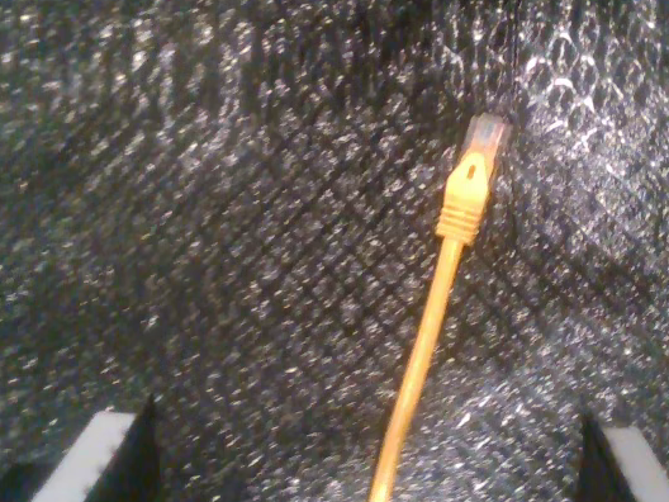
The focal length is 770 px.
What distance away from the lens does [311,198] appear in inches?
9.35

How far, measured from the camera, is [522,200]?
0.233 m

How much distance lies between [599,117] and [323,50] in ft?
0.277

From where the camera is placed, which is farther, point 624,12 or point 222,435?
point 222,435

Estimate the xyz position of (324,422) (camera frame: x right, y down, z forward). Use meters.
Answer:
(-0.003, 0.055, 0.247)

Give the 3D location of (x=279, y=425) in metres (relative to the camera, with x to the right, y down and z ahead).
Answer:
(-0.017, 0.056, 0.248)

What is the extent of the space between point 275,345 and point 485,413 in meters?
0.070

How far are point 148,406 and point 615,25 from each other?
7.25 inches

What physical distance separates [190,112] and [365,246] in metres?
0.067

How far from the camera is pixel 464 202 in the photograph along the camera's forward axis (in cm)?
22.2

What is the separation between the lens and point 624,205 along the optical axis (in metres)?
0.230

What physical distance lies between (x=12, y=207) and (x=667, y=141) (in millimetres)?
200

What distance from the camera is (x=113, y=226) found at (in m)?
0.244

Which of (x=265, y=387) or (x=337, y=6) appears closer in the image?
(x=337, y=6)

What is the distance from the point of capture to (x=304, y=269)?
0.241m

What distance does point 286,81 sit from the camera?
23.2 cm

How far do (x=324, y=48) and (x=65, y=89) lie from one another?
80 millimetres

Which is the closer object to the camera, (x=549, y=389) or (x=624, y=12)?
(x=624, y=12)

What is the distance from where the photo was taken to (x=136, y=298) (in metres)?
0.247

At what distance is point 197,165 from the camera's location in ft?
0.782

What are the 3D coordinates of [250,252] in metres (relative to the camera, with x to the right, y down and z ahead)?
(-0.026, 0.001, 0.242)
